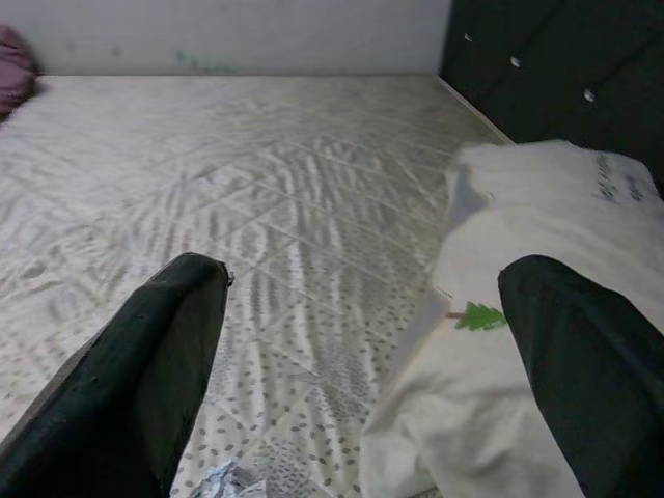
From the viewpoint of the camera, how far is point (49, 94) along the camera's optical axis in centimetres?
111.4

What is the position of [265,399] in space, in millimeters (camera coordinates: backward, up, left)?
(-471, -172, 73)

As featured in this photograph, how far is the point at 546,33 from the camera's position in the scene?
875 mm

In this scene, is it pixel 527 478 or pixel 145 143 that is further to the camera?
pixel 145 143

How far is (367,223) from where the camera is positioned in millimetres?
739

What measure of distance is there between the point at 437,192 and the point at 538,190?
296 mm

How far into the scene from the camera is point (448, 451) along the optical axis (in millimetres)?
380

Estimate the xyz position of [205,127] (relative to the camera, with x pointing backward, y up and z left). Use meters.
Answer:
(-1.008, 0.284, 0.297)

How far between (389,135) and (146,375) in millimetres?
1008

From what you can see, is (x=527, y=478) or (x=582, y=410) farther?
(x=527, y=478)

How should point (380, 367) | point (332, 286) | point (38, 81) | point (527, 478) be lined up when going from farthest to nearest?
point (38, 81) → point (332, 286) → point (380, 367) → point (527, 478)

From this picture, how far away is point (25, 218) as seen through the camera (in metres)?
0.715

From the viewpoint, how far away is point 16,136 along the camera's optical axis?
0.933m

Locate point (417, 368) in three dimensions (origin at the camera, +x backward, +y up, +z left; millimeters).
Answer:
(-404, -117, -83)

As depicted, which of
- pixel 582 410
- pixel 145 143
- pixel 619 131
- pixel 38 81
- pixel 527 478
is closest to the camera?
pixel 582 410

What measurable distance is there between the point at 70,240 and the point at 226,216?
24.6 cm

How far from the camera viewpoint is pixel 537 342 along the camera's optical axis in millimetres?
89

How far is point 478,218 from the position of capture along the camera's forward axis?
1.757 ft

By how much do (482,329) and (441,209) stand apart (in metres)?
0.411

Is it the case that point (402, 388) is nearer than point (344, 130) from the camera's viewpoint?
Yes

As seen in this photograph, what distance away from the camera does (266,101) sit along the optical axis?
3.773ft

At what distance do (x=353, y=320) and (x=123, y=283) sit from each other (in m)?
0.330

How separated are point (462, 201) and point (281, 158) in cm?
43.8
